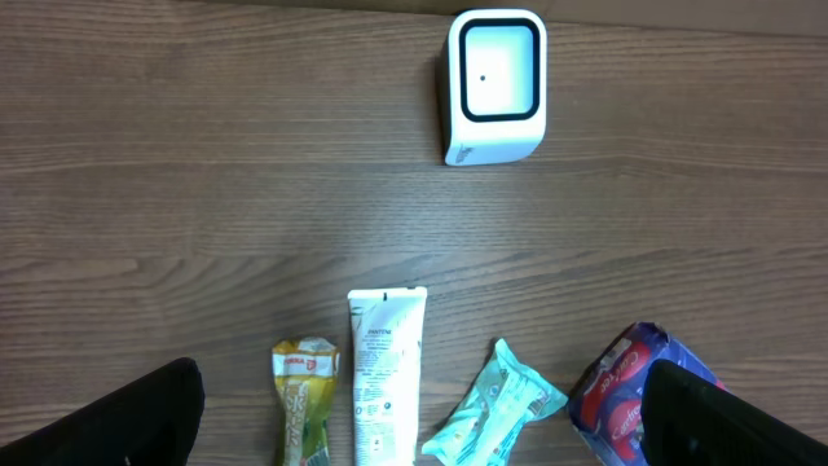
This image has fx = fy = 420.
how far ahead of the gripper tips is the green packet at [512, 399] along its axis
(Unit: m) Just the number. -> 0.202
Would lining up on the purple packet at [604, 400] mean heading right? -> Yes
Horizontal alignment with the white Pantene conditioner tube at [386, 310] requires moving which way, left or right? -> left
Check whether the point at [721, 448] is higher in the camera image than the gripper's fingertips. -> No
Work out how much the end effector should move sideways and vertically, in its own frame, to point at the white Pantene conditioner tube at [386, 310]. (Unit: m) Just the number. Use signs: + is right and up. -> -0.027, -0.155
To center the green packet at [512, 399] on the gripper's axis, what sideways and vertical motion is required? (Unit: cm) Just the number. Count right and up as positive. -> +8.7, -22.8
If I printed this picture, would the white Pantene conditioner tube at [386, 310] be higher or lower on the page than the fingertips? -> Higher
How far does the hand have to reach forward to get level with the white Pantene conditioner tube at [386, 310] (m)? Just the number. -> 0.238
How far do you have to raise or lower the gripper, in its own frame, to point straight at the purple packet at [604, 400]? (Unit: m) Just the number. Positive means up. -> -0.226
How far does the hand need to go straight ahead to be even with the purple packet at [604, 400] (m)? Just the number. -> 0.199
